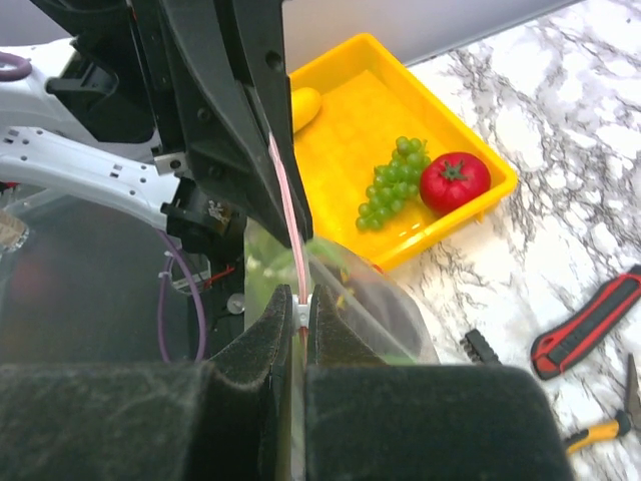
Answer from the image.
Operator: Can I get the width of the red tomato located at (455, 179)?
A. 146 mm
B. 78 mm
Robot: B
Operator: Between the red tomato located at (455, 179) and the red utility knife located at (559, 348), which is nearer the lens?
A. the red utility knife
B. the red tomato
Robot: A
